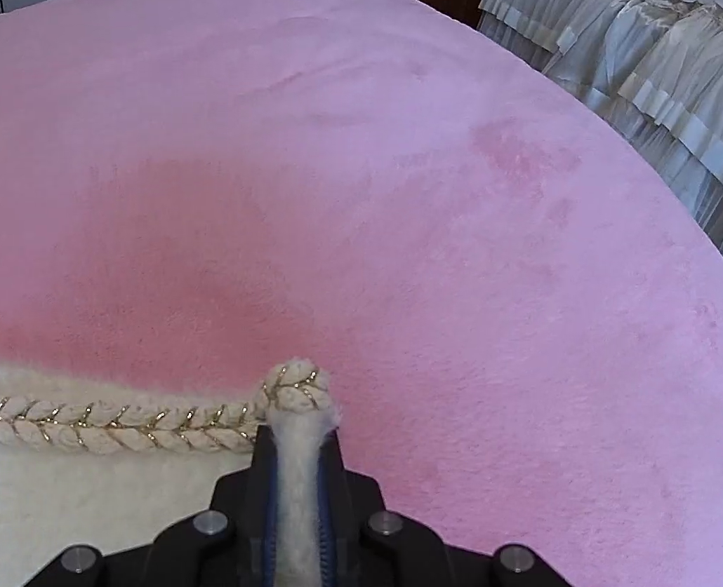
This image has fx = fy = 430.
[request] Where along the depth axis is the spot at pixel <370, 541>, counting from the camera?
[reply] Around 68 mm.
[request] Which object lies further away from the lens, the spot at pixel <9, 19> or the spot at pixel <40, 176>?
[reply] The spot at pixel <9, 19>.
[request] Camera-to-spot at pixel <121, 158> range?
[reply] Around 201 mm.
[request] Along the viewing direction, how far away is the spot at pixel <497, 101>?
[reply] Around 357 mm.
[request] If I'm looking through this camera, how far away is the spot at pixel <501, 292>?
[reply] Around 178 mm.
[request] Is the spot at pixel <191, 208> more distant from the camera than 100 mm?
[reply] Yes.
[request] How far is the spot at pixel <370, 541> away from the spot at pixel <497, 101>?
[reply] Around 386 mm.
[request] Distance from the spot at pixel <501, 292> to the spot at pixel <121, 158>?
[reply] Around 206 mm.
